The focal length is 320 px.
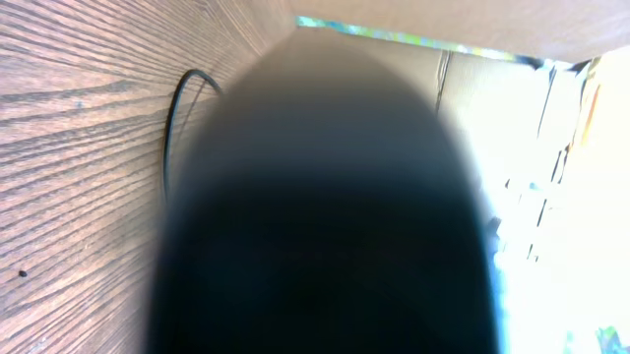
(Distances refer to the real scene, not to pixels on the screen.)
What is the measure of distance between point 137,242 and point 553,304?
1.242 m

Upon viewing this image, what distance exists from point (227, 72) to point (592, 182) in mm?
1076

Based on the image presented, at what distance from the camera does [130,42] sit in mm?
213

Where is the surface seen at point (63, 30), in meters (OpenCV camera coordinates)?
(-0.129, -0.075, 0.161)

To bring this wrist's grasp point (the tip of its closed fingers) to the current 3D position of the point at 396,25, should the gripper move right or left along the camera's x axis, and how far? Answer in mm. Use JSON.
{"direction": "right", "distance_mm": 206}

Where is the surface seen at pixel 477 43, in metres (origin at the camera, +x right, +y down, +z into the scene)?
(0.426, -0.353, 0.834)

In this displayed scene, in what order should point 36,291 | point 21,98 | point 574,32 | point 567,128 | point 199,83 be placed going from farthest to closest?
1. point 567,128
2. point 574,32
3. point 199,83
4. point 36,291
5. point 21,98

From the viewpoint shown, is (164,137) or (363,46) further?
(363,46)

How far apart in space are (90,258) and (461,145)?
0.967m

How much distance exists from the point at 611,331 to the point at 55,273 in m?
1.459

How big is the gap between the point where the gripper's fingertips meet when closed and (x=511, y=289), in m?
1.169

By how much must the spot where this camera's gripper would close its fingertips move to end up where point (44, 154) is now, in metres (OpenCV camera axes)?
(-0.137, -0.045, 0.066)

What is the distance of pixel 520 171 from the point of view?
0.948 meters

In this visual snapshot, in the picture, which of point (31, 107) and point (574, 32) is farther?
point (574, 32)

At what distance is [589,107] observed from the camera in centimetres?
89.5

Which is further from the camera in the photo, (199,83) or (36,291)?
(199,83)

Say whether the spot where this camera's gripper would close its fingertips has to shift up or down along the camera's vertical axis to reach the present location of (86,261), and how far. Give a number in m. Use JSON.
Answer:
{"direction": "down", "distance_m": 0.020}

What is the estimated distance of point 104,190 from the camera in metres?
0.210

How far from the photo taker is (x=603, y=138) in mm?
906

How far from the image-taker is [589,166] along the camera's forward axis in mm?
924

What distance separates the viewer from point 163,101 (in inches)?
10.49

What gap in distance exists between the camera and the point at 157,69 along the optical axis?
249 mm

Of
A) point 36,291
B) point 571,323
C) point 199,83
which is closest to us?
point 36,291

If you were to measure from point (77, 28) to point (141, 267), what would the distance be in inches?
7.37

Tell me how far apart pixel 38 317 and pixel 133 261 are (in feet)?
0.275

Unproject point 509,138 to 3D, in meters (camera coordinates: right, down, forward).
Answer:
(0.569, -0.116, 0.933)

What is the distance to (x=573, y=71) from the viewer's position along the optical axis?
88.3 cm
